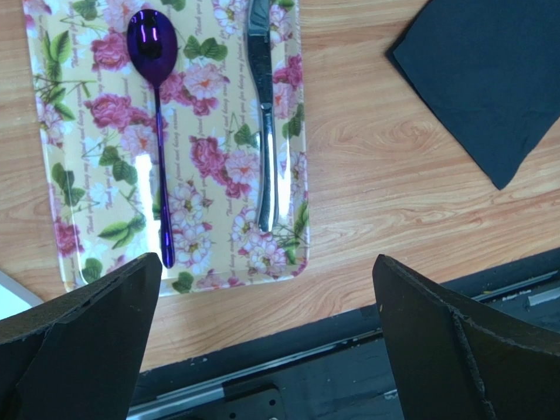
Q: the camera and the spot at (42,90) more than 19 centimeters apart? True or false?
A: true
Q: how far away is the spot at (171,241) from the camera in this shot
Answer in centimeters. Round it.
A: ~34 centimeters
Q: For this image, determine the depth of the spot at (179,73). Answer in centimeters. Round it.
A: ~32 centimeters
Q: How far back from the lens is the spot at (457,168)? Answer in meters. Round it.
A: ~0.41 meters
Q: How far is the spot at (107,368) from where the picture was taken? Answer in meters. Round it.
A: ~0.10 meters
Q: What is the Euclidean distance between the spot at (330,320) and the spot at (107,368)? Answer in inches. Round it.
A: ~13 inches
